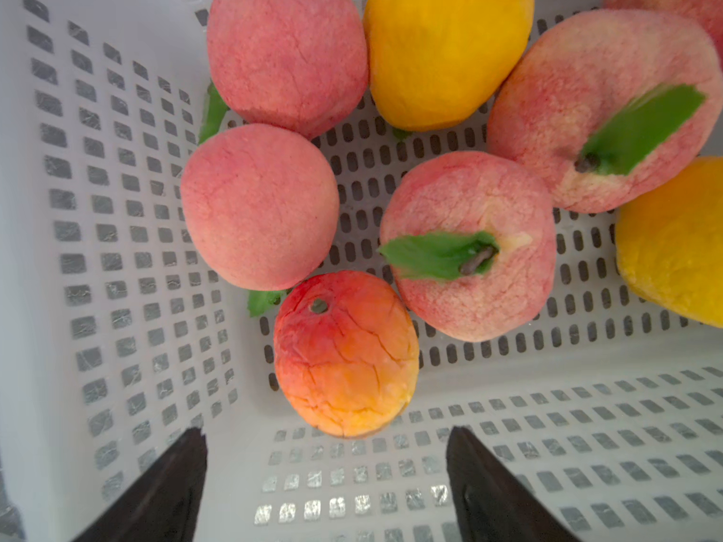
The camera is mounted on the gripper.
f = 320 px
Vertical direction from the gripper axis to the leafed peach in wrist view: Up
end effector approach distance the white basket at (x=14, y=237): 0.027 m
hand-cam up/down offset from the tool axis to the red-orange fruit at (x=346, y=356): Up 0.009 m
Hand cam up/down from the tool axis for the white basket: Up
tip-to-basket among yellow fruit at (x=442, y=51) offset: Right 0.043 m; up 0.102 m; forward 0.078 m
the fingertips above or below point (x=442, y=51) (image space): Below
